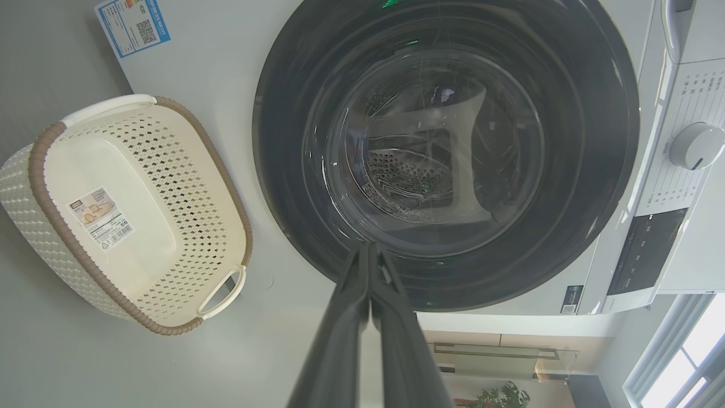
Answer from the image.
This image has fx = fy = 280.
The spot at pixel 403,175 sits 40.6 cm from the camera.
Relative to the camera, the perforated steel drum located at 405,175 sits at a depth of 40.5 cm.
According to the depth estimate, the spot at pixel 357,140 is 38.3 cm from the camera.
